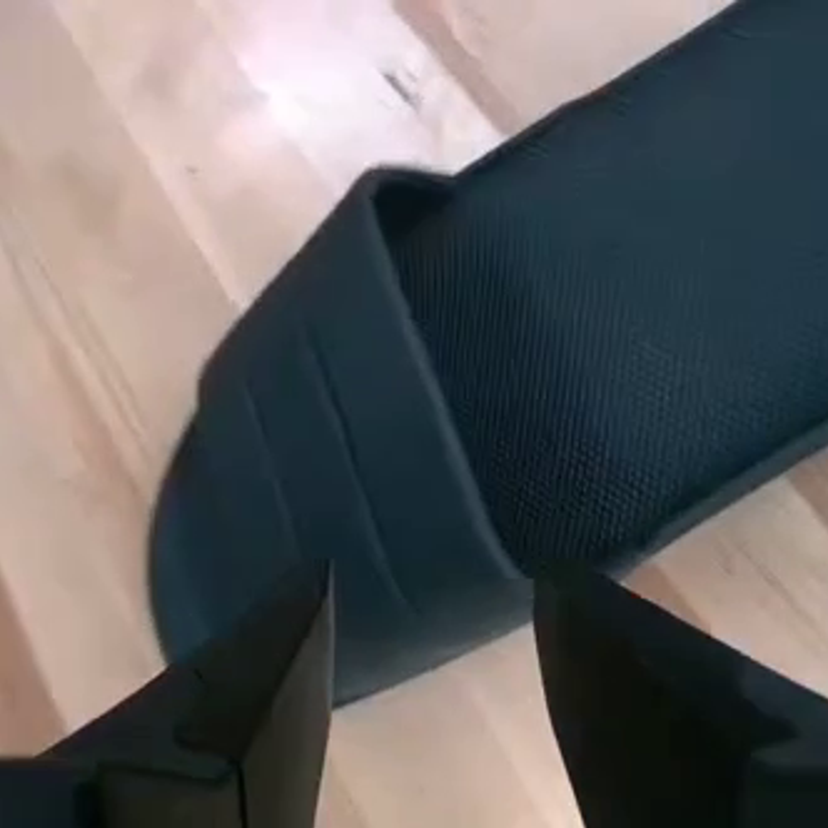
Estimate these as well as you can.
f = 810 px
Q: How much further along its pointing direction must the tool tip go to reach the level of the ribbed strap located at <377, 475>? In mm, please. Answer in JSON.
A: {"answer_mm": 38}
